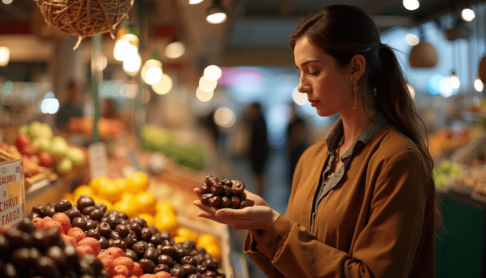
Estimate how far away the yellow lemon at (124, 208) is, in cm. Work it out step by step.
Opposite edges: (115, 202), (137, 212)
Real size ≈ 16.1 cm
Size in pixels = √((137 − 115)² + (212 − 202)²) = 24 px
Focal length ≈ 330 px
Distance from the camera = focal length × real size ÷ size in pixels = 330 × 16.1 ÷ 24 = 221.4 cm
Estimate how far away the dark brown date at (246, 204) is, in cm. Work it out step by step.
Opposite edges: (239, 205), (254, 201)
Real size ≈ 6.5 cm
Size in pixels = √((254 − 239)² + (205 − 201)²) = 16 px
Distance from the camera = focal length × real size ÷ size in pixels = 330 × 6.5 ÷ 16 = 134.1 cm
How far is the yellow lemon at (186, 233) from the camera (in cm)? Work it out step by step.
Opposite edges: (177, 229), (197, 239)
Real size ≈ 15.0 cm
Size in pixels = √((197 − 177)² + (239 − 229)²) = 22 px
Distance from the camera = focal length × real size ÷ size in pixels = 330 × 15.0 ÷ 22 = 225.0 cm
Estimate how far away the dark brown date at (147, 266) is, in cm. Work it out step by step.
Opposite edges: (139, 264), (155, 264)
Real size ≈ 6.8 cm
Size in pixels = 155 − 139 = 16 px
Distance from the camera = focal length × real size ÷ size in pixels = 330 × 6.8 ÷ 16 = 140.2 cm
